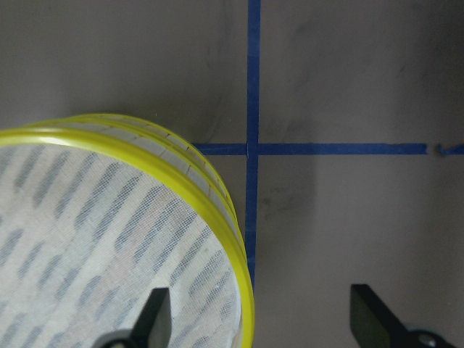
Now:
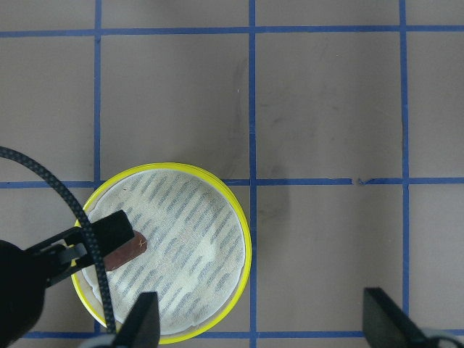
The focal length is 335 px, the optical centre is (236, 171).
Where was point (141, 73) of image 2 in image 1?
out of view
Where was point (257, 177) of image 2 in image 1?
[260, 140]
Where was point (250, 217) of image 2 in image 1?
[246, 211]
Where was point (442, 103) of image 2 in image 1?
out of view
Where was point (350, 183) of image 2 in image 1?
[423, 151]
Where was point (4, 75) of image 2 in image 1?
out of view
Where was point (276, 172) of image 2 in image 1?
[295, 131]
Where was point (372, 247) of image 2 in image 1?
[444, 256]
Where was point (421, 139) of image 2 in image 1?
out of view
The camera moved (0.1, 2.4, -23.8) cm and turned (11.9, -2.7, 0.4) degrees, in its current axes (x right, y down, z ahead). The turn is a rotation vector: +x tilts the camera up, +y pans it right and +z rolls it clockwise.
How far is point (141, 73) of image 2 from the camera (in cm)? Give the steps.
Same point in image 1: out of view, so can't triangulate
Depth ≈ 52.7 cm
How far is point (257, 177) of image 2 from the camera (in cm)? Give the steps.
Same point in image 1: (260, 140)
Lens distortion: small
With the camera's turn undone = (260, 140) rotated by (-11.9, 2.7, -0.4) degrees = (276, 210)
Parallax in y = 210 - 177 = 33 px
Pixels from centre = 210 - 171 = 39 px
Depth = (focal length × move down - pixels from centre × move ahead) / parallax = (335 × 2.4 - 39 × (-23.8)) / 33 = (804 - (-928.2)) / 33 = 1732.2 / 33 = 52.5 cm
